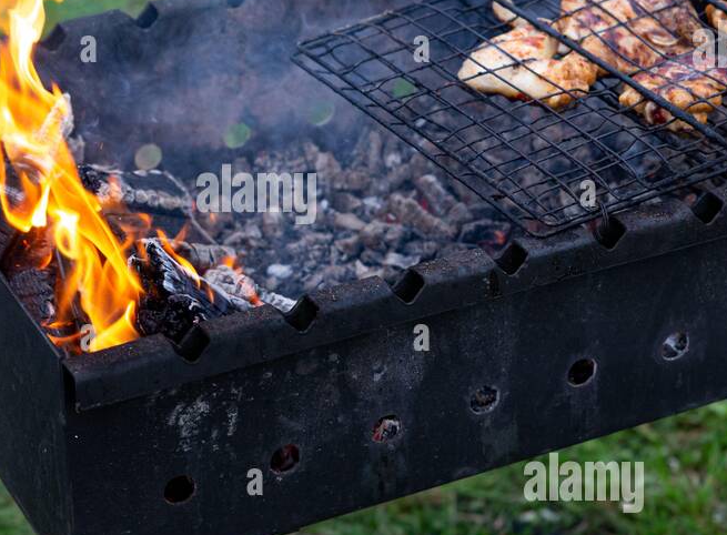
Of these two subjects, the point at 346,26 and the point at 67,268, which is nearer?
the point at 67,268

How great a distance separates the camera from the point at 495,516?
13.5ft

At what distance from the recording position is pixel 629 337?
2.61 metres

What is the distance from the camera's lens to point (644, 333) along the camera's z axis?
2.62 meters

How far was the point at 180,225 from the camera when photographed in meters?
2.84

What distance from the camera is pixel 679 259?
2.57 metres

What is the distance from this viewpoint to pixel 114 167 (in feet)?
9.64

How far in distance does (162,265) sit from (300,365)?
311 mm

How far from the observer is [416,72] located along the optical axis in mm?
2885

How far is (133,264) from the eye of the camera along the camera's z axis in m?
2.54

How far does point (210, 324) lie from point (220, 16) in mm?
940

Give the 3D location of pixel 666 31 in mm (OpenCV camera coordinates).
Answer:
(548, -428, 2954)

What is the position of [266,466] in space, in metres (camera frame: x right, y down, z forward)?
(-0.15, 0.30, 2.41)

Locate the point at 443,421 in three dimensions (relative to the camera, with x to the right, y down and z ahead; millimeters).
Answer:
(124, 240, 2523)

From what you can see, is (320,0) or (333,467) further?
(320,0)

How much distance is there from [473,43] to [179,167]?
599 mm

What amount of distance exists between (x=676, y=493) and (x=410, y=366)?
187 cm

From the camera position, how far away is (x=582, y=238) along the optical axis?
241 centimetres

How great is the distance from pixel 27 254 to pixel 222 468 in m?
0.53

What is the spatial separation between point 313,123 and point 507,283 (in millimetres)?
903

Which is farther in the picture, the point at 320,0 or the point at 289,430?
the point at 320,0
